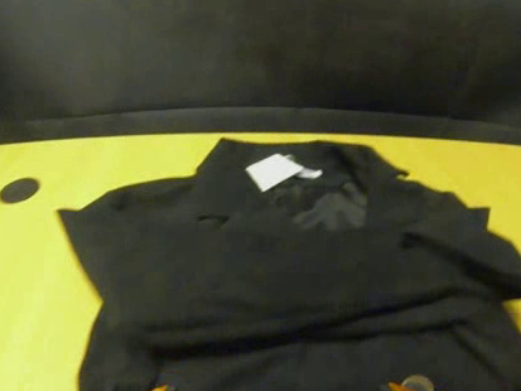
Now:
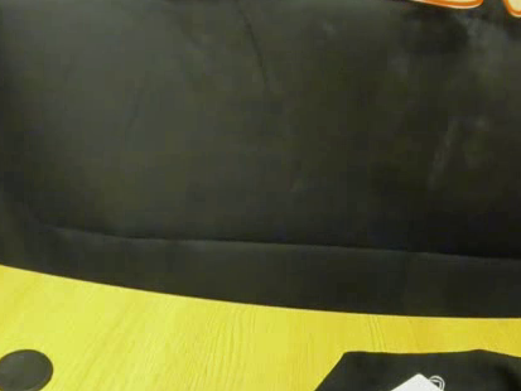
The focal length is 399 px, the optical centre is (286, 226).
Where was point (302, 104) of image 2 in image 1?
[199, 11]
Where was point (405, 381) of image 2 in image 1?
[266, 158]
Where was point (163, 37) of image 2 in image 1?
out of view
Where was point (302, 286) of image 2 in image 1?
hidden
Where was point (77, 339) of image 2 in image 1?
[62, 164]
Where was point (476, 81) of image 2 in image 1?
out of view
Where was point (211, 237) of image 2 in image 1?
[144, 111]
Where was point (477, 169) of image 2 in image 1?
[333, 44]
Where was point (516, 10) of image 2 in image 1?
out of view
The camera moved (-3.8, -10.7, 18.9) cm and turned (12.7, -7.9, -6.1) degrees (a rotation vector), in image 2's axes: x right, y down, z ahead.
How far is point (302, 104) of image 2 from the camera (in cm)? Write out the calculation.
In image 1: (199, 11)
Lens distortion: too large to triangulate
Depth by eye ≈ 40.6 cm
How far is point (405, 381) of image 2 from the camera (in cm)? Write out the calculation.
In image 1: (266, 158)
Lens distortion: too large to triangulate
Depth by eye ≈ 25.3 cm
